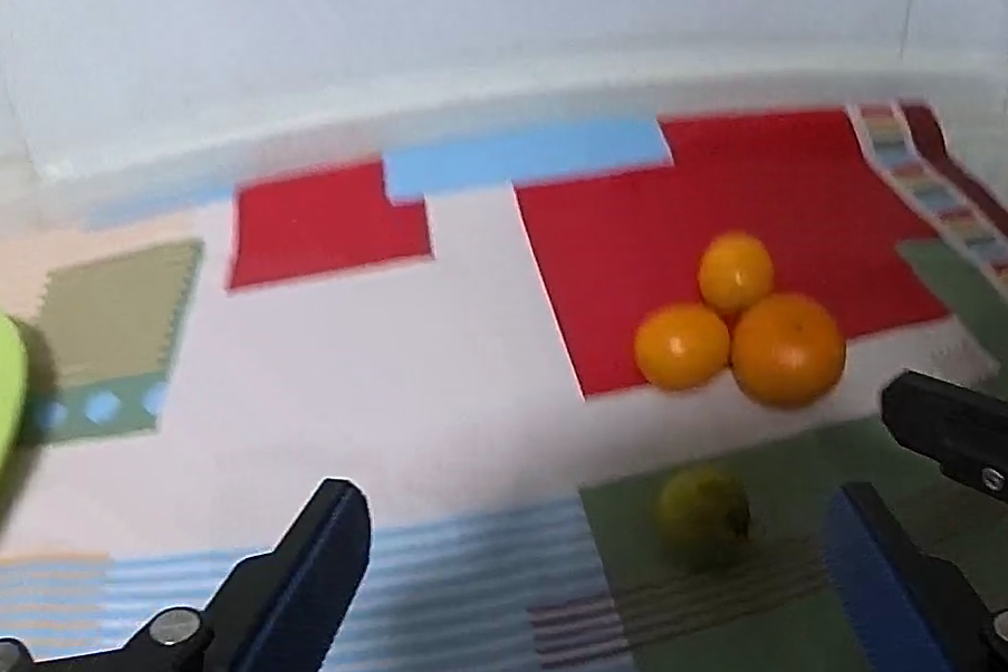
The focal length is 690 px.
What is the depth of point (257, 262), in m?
0.315
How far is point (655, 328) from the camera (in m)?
0.247
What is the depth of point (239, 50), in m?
0.326
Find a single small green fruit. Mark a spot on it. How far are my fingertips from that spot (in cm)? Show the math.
Where the fingertips would meet: at (593, 485), depth ≈ 13.1 cm
Single small green fruit: at (703, 516), depth ≈ 18.9 cm
Ahead = object depth - fingertip depth = 18.9 - 13.1 = 5.8 cm
Right of the fingertips ≈ 3.1 cm
Down from the fingertips ≈ 2.5 cm
Straight-line distance = sqrt(ahead^2 + right^2 + down^2) = sqrt(5.8^2 + 3.1^2 + 2.5^2) = 7.0 cm
